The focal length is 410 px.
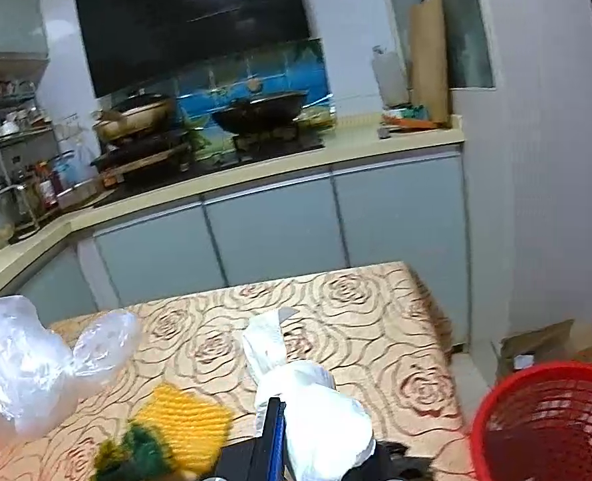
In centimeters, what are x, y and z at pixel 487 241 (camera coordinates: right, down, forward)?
(52.5, -1.3, 104.7)

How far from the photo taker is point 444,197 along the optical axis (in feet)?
3.70

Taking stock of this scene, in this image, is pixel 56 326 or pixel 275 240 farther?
pixel 275 240

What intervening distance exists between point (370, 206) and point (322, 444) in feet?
3.53

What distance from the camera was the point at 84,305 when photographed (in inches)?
44.56

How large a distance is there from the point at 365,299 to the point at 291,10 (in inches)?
49.33

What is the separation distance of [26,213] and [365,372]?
1.30m

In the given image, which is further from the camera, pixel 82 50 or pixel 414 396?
pixel 82 50

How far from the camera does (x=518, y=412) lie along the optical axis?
32.6 centimetres

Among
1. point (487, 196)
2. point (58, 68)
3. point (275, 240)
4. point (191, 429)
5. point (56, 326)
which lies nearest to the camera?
point (191, 429)

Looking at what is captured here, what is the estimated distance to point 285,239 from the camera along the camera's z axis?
116.4cm

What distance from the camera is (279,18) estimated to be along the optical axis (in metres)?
1.36

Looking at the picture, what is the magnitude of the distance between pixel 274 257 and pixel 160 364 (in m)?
0.72

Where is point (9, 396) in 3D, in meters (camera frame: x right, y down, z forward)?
(-0.137, 0.067, 0.148)

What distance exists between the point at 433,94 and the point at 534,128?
36.2 centimetres

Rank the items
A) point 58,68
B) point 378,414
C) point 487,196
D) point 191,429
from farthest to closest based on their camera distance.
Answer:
point 58,68, point 487,196, point 378,414, point 191,429

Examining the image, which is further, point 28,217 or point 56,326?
point 28,217

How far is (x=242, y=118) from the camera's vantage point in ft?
3.93

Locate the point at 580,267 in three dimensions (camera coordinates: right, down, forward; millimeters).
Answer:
(766, 41, 916)

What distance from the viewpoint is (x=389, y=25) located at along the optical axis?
145.4cm

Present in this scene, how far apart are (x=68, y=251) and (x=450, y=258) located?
1.16 meters

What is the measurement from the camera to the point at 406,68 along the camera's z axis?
1.46m

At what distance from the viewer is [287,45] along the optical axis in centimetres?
148.1
